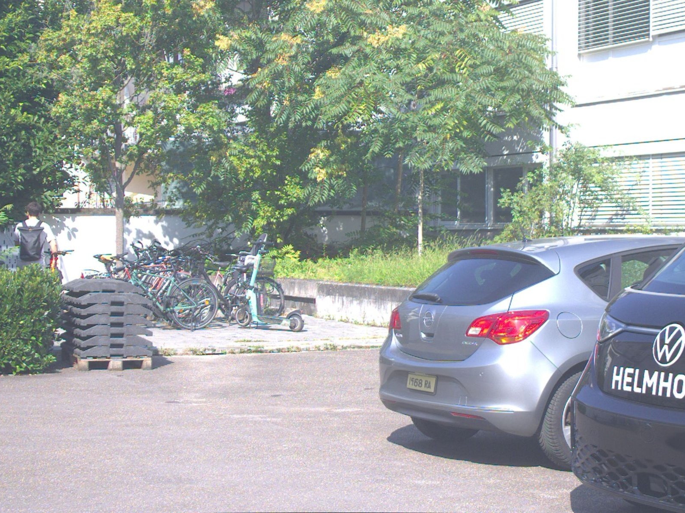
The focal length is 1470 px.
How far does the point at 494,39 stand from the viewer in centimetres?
2521

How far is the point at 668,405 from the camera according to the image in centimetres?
701

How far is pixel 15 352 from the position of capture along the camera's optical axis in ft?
49.6

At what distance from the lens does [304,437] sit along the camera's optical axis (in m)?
11.0

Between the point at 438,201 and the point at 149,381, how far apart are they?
38.3 feet

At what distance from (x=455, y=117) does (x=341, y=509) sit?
49.2 ft

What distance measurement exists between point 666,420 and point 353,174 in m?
18.0

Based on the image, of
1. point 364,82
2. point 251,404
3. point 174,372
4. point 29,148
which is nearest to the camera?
point 251,404

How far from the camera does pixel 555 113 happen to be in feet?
72.9

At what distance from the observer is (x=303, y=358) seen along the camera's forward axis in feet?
57.8

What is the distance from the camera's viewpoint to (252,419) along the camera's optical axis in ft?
39.7

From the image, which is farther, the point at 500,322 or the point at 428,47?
the point at 428,47

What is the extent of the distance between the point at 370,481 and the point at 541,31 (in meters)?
19.7

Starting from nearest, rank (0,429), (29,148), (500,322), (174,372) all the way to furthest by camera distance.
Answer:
1. (500,322)
2. (0,429)
3. (174,372)
4. (29,148)

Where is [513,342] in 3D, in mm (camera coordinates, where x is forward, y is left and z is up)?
(9044, -1051, -524)

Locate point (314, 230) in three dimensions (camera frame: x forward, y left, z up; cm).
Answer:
(2967, 57, 53)

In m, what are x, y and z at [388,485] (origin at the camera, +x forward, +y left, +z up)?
(8.85, -0.28, -1.37)

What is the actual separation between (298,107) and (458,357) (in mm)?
15422

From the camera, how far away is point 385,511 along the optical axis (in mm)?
8007

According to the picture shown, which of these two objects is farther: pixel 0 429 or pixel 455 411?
pixel 0 429

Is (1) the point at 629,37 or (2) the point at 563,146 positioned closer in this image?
(2) the point at 563,146

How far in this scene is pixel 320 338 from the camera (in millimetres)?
18965

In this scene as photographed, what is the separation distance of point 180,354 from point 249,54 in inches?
325
